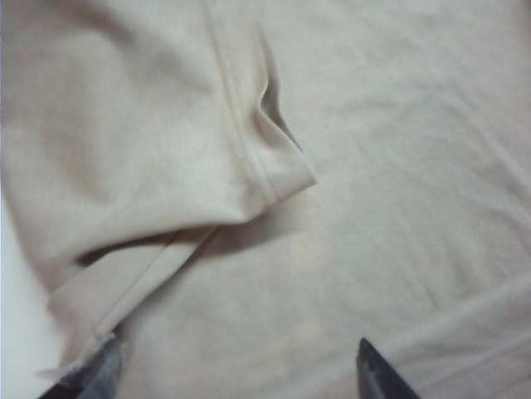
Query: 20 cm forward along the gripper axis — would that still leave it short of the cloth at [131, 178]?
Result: No.
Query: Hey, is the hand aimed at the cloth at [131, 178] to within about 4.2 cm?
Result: No.
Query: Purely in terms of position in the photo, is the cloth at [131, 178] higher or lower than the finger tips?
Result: Higher.
